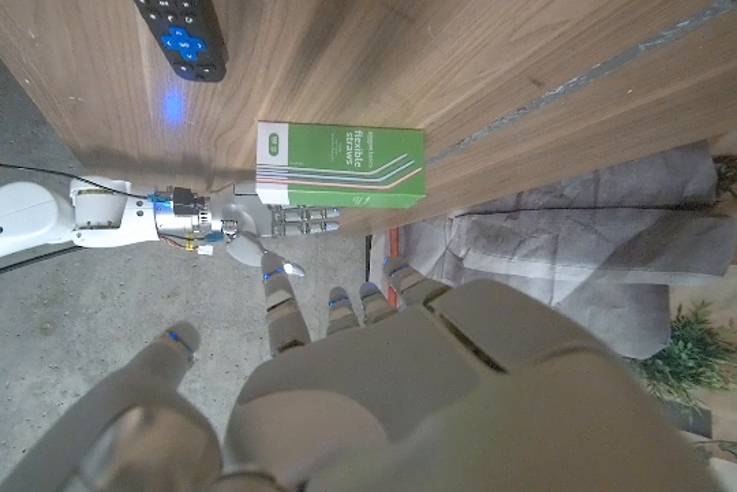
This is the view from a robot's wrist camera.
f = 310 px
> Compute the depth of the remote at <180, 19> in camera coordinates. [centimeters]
20
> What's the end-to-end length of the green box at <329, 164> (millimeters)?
190
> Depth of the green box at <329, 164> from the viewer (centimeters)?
35
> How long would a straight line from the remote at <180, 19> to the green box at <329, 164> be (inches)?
7
